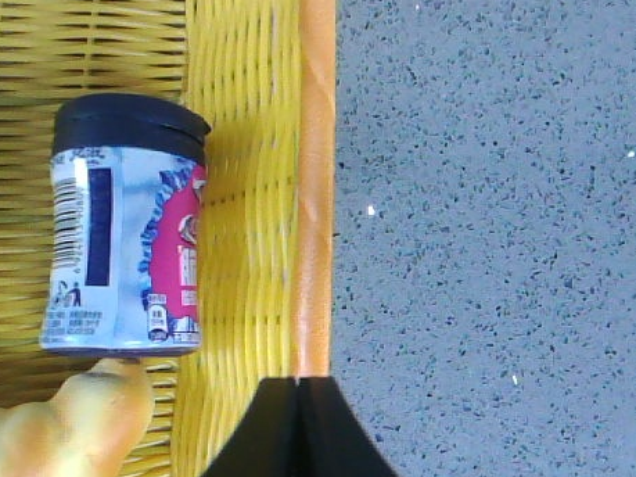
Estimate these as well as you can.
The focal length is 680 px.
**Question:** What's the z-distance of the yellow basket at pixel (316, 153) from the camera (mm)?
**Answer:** Maybe 207 mm.

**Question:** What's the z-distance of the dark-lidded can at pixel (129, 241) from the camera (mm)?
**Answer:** Maybe 204 mm.

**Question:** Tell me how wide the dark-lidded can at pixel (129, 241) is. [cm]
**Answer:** Close to 4.3 cm.

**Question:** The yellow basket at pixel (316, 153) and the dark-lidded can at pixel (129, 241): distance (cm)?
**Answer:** Best guess: 6.2 cm.

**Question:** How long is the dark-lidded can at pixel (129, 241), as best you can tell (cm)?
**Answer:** It comes to about 7.9 cm.

